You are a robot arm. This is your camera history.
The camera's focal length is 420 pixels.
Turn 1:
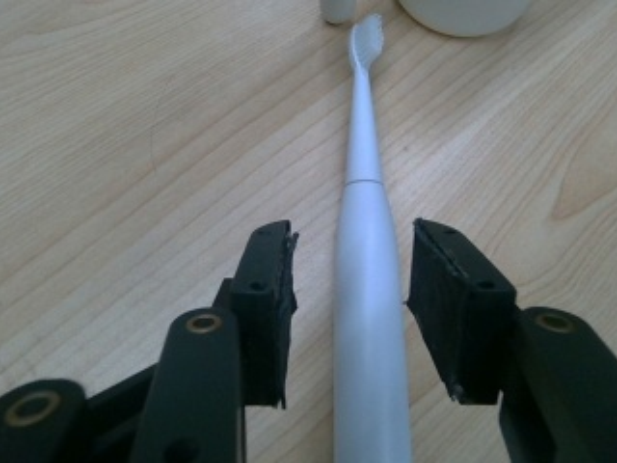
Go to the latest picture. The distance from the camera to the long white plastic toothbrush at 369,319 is 14.3 centimeters.
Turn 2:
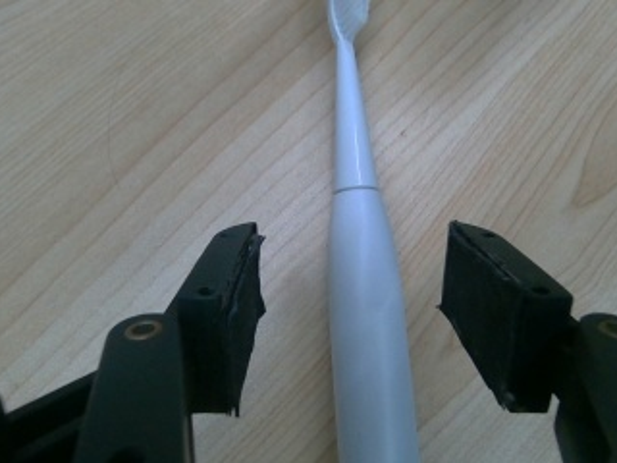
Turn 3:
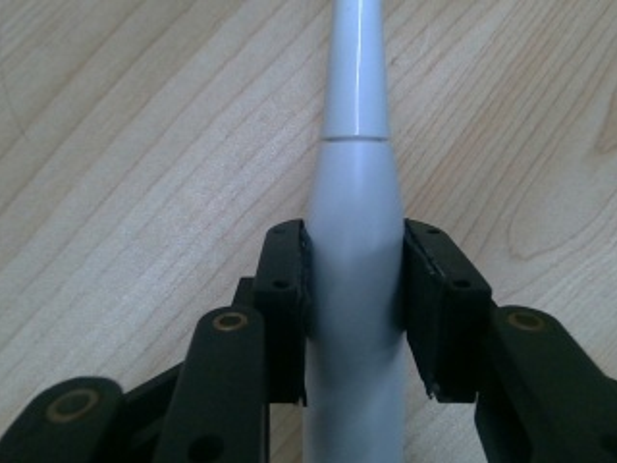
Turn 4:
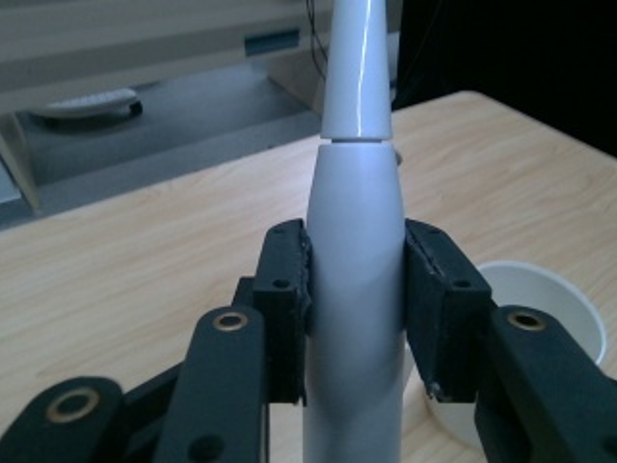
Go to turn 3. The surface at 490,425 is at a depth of 7.1 centimeters.
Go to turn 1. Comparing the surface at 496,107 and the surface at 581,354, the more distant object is the surface at 496,107.
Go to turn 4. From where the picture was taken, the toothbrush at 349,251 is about 9.2 centimeters away.
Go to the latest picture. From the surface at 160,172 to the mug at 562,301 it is 148.8 centimeters.
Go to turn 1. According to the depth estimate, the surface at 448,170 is 18.4 centimeters from the camera.
